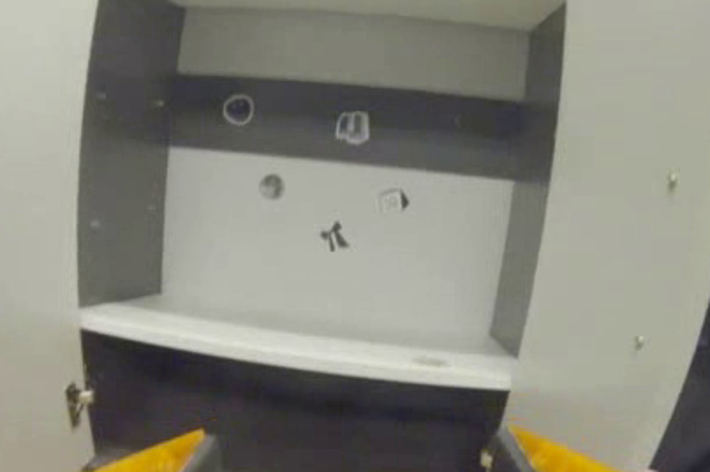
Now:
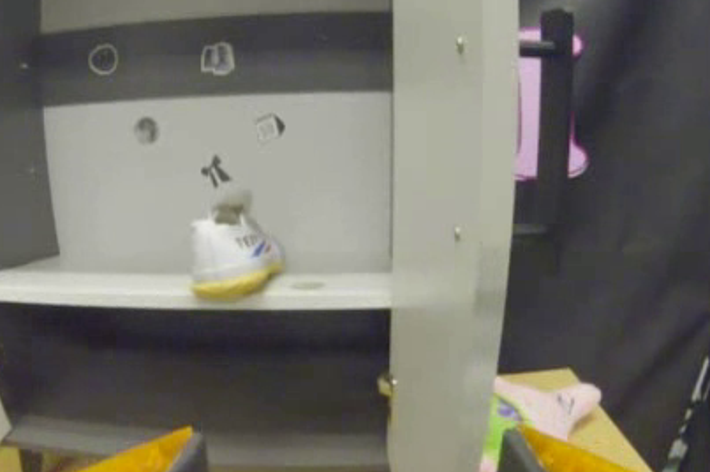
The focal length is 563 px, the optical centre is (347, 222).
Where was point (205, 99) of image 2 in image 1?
[333, 164]
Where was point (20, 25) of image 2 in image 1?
[159, 61]
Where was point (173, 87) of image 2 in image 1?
[304, 148]
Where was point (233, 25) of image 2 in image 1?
[372, 95]
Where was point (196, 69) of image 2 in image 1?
[330, 134]
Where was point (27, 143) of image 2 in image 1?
[150, 181]
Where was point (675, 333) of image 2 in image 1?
out of view
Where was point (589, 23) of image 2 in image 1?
hidden
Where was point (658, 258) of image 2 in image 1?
out of view
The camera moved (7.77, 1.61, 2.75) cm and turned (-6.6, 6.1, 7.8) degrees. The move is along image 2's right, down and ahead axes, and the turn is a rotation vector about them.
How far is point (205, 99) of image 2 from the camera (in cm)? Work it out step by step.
Match in image 1: (333, 164)
Lens distortion: too large to triangulate
Depth by eye ~ 72.3 cm
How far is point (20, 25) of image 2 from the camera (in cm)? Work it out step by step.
Match in image 1: (159, 61)
Lens distortion: too large to triangulate
Depth by eye ~ 62.4 cm
